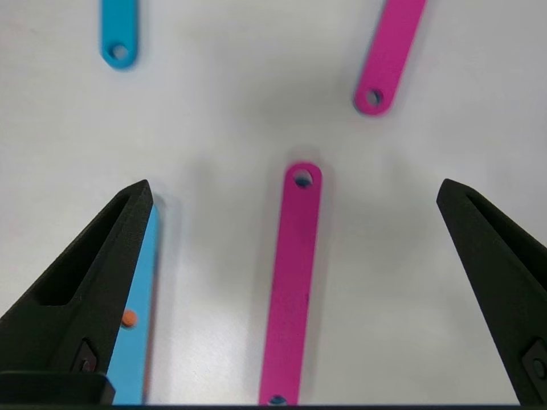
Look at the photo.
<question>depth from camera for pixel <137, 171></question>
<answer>0.193 meters</answer>
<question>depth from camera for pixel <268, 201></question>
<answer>0.196 meters</answer>
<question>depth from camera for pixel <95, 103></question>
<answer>0.195 meters</answer>
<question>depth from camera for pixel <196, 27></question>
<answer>0.201 meters</answer>
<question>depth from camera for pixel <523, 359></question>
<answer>0.084 meters</answer>
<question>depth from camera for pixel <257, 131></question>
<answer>0.198 meters</answer>
